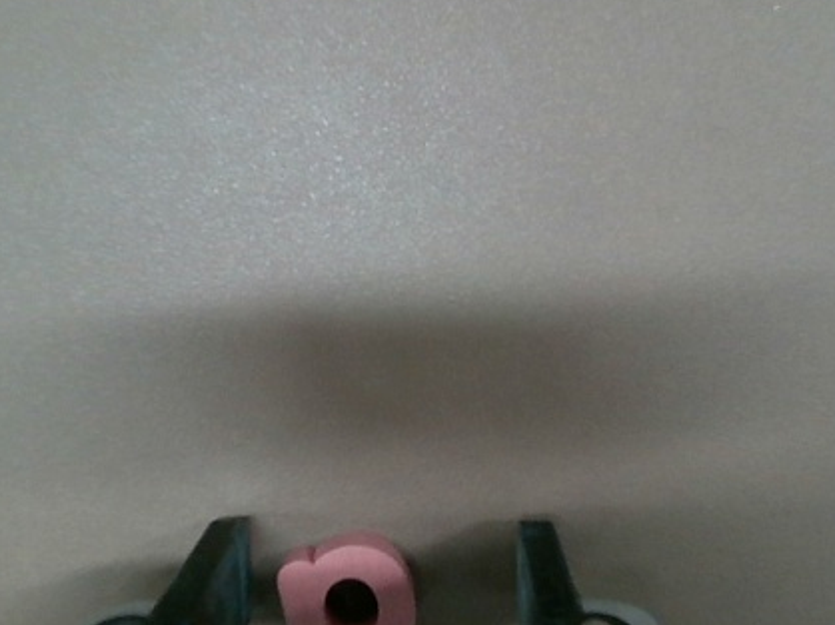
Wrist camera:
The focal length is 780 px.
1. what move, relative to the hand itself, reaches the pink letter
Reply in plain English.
Travel 0.2 inches to the left, 0.1 inches down and 0.4 inches back.
